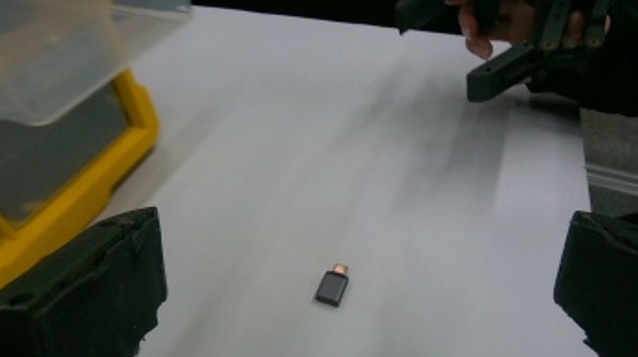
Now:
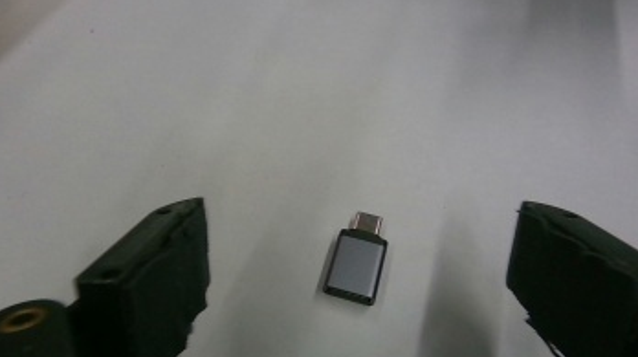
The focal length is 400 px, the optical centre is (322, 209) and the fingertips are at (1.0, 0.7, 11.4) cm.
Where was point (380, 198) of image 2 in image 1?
[349, 258]
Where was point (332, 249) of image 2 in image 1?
[322, 280]
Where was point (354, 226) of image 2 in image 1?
[334, 269]
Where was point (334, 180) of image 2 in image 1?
[326, 248]
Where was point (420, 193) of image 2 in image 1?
[371, 255]
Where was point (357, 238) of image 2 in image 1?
[334, 275]
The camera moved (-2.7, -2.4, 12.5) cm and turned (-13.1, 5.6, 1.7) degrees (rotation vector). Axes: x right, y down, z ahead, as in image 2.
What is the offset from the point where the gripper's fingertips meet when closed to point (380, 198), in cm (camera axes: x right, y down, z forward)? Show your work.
Match in image 1: (349, 258)
Lens distortion: small
With the camera's turn undone = (349, 258) rotated by (13.1, -5.6, -1.7) degrees = (310, 166)
Shift in x = 310 − 380 = -70 px
Pixels from centre = 310 − 322 = -12 px
Depth = (focal length × move right − pixels from centre × move ahead) ÷ shift = (400 × (-2.7) − (-12) × 12.5) ÷ (-70) = (-1080 − (-150)) ÷ (-70) = -930 ÷ (-70) = 13.3 cm
Right of the camera = (x − centre x) × depth ÷ focal length = (380 − 322) × 13.3 ÷ 400 = 1.9 cm
Down from the camera = (y − centre y) × depth ÷ focal length = (198 − 209) × 13.3 ÷ 400 = -0.4 cm
Offset = (right, down, depth) − fingertips = (1.9, -0.4, 13.3) − (1.0, 0.7, 11.4) = (0.9, -1.1, 1.9) cm
Between the fingers? no
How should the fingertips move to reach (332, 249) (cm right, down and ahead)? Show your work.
Match in image 1: (322, 280)
Lens distortion: small
With the camera's turn undone = (322, 280) rotated by (13.1, -5.6, -1.7) degrees = (284, 188)
Shift in y = 188 − 249 = -61 px
Pixels from centre = 188 − 209 = -21 px
Depth = (focal length × move down − pixels from centre × move ahead) ÷ shift = (400 × (-2.4) − (-21) × 12.5) ÷ (-61) = (-960 − (-262.5)) ÷ (-61) = -697.5 ÷ (-61) = 11.4 cm
Right of the camera = (x − centre x) × depth ÷ focal length = (332 − 322) × 11.4 ÷ 400 = 0.3 cm
Down from the camera = (y − centre y) × depth ÷ focal length = (249 − 209) × 11.4 ÷ 400 = 1.1 cm
Offset = (right, down, depth) − fingertips = (0.3, 1.1, 11.4) − (1.0, 0.7, 11.4) = (-0.7, 0.4, 0.0) cm
Between the fingers? yes
